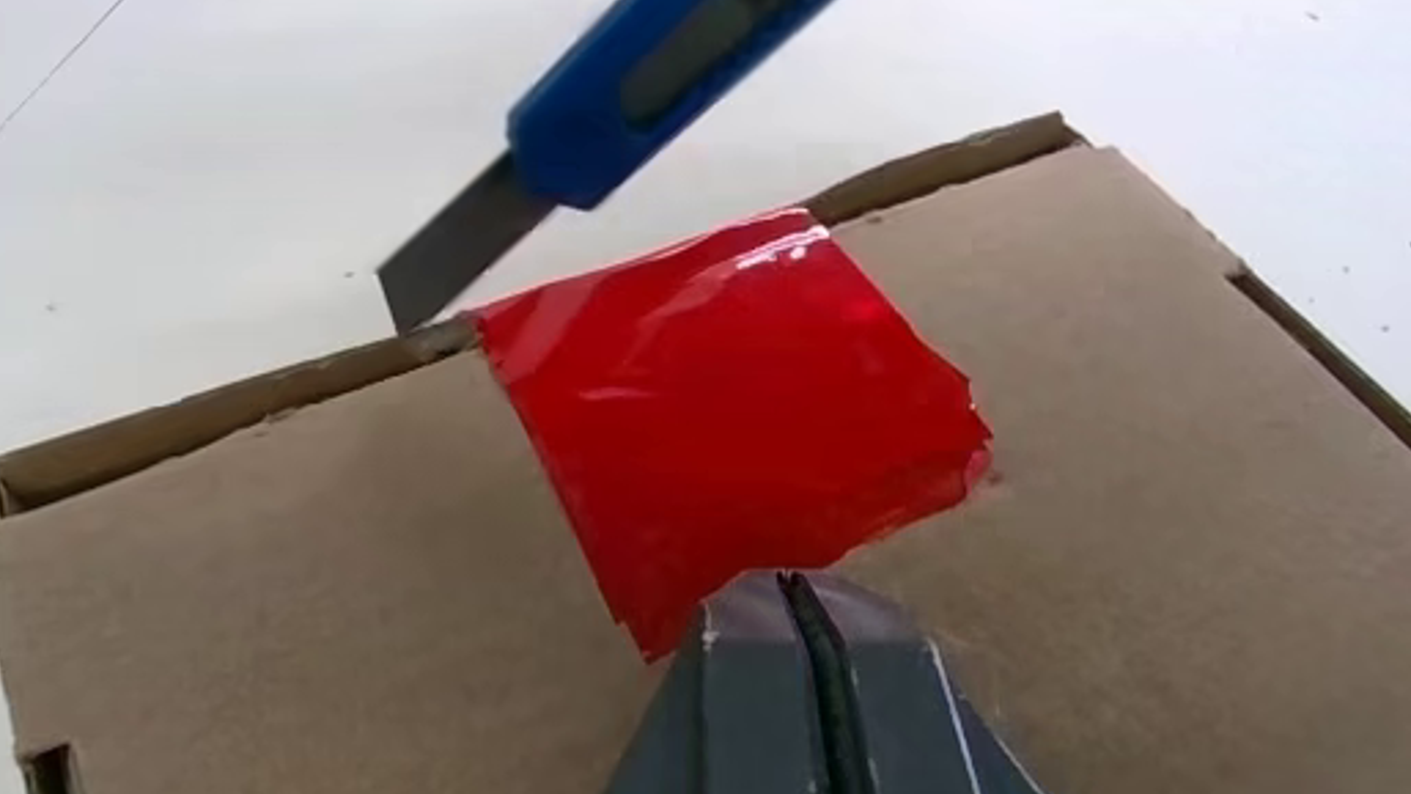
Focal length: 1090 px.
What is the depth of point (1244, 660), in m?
0.105
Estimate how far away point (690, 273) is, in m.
0.136
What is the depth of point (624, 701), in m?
0.102
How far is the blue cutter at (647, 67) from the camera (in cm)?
10.3
